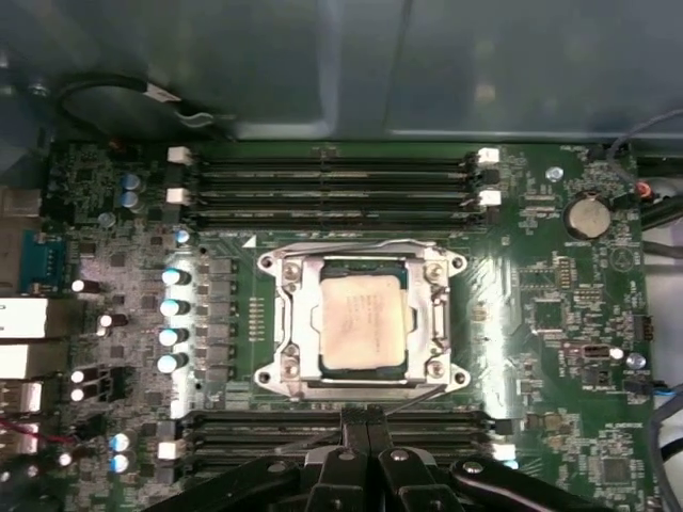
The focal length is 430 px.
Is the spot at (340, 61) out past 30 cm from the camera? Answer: no
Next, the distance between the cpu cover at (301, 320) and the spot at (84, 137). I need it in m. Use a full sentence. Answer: The estimated distance from the spot at (84, 137) to the cpu cover at (301, 320) is 0.143 m.
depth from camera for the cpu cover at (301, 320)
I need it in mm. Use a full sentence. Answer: The depth of the cpu cover at (301, 320) is 200 mm.
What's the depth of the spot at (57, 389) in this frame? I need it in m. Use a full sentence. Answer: The distance between the lens and the spot at (57, 389) is 0.199 m.
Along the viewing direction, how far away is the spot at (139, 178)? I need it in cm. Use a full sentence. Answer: The spot at (139, 178) has a depth from the camera of 20.8 cm.
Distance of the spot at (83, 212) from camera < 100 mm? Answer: no
